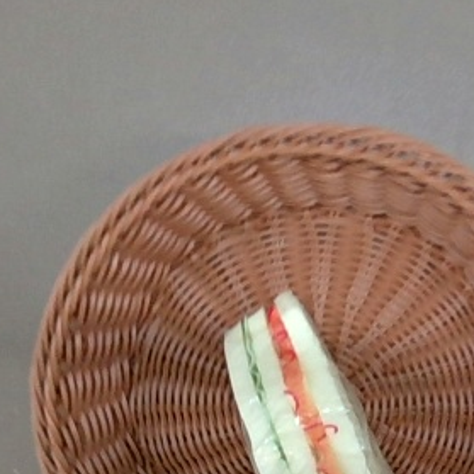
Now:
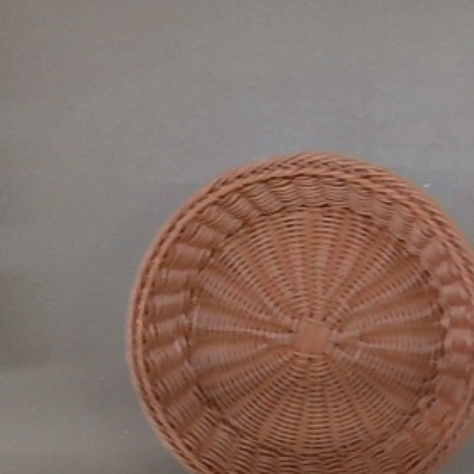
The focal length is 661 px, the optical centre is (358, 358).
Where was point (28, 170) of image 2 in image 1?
out of view
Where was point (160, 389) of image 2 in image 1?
[71, 433]
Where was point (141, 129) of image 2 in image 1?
[135, 41]
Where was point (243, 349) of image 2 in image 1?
[212, 396]
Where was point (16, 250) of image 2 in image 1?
out of view
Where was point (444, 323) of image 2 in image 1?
out of view
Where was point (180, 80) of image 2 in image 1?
out of view
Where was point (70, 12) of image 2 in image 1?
out of view
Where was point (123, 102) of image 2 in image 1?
out of view
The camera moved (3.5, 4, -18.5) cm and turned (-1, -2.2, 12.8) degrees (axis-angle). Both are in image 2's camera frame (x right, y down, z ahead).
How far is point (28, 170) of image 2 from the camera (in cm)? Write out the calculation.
In image 1: out of view, so can't triangulate
Depth ≈ 55.8 cm
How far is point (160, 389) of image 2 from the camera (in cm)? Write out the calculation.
In image 1: (71, 433)
Lens distortion: small
Without the rotation = (71, 433) rotated by (1, 2.2, -12.8) degrees = (123, 478)
Parallax in y = 478 - 389 = 89 px
Pixels from centre = 478 - 358 = 120 px
Depth = (focal length · move down - pixels from centre · move ahead) / parallax = (661 · 4 - 120 · (-18.5)) / 89 = (2644 - (-2220)) / 89 = 4864 / 89 = 54.7 cm
